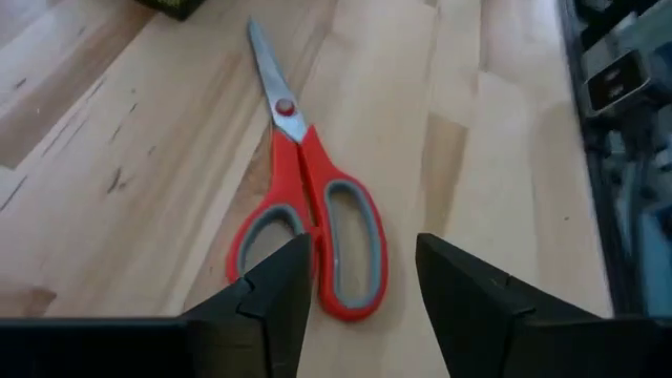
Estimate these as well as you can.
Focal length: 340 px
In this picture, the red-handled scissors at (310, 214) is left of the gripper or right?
My answer: left.
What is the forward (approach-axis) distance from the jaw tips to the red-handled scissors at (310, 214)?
Looks like 6.4 centimeters.
